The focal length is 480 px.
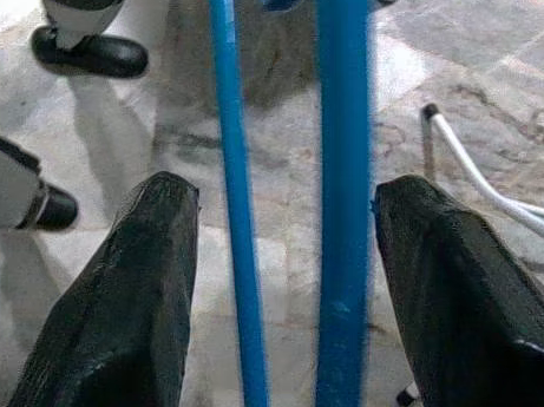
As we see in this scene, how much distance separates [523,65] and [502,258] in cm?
106.4

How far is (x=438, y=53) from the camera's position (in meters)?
0.91

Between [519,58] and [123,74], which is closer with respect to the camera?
[123,74]

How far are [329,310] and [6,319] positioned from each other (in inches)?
30.10

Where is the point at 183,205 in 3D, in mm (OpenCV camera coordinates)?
(-17, 0, 88)

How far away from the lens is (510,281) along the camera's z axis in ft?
0.21

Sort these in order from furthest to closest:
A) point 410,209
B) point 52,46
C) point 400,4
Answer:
point 400,4, point 52,46, point 410,209

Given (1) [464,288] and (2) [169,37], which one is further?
(2) [169,37]

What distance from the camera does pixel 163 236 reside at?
0.07 meters

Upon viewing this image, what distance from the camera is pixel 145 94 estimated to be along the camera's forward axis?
2.497 feet

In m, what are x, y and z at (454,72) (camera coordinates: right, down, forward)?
(0.352, -0.253, 0.924)

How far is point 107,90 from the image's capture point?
746 mm

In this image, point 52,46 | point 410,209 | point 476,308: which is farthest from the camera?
point 52,46

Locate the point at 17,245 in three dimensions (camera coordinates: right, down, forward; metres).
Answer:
(-0.389, 0.065, 0.718)

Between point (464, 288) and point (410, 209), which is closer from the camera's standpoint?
point (464, 288)

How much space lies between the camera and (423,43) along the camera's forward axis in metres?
0.90

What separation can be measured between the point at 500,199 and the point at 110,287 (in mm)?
829

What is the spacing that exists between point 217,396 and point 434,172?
55.0cm

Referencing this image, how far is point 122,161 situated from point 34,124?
14.3 centimetres

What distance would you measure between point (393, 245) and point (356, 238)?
0.035 feet

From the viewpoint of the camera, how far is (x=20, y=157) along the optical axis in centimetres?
40.2

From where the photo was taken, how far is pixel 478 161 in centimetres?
93.2

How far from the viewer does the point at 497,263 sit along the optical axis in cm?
6.7
